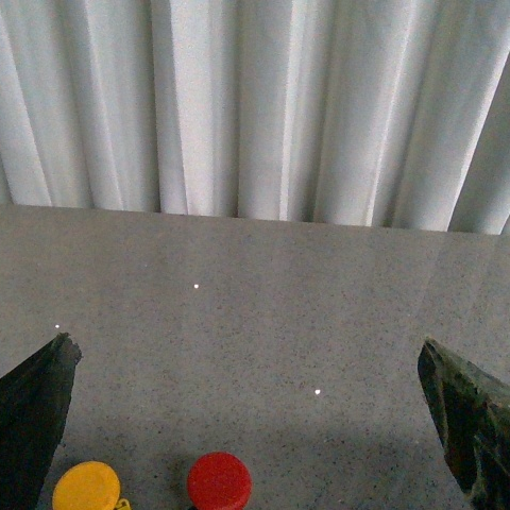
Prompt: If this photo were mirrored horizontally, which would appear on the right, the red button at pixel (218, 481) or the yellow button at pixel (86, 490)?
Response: the yellow button

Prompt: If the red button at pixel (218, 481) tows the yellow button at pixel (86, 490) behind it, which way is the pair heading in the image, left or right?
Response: right

